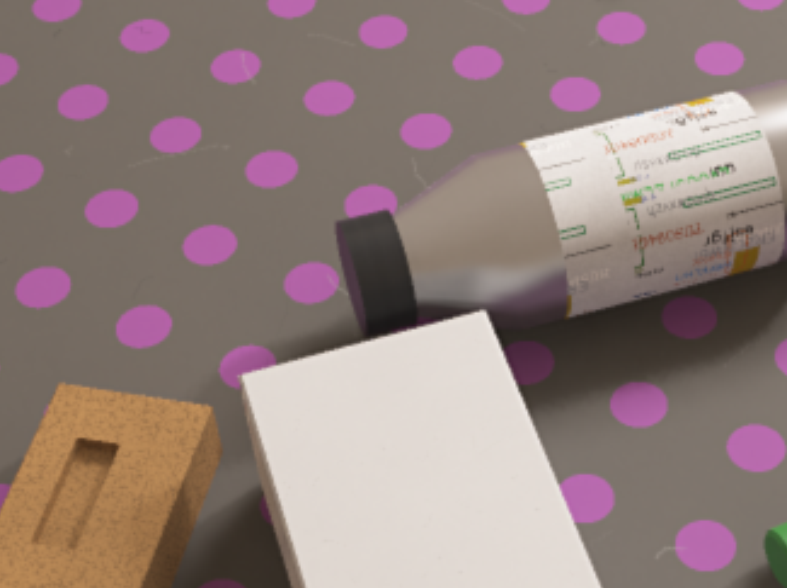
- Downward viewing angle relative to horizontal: 49°
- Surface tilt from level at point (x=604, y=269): 77°
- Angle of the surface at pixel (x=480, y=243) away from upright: 46°
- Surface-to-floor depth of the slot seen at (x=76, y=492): 0.4 cm
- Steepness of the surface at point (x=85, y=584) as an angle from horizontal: 0°
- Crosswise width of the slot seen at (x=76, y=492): 1.1 cm
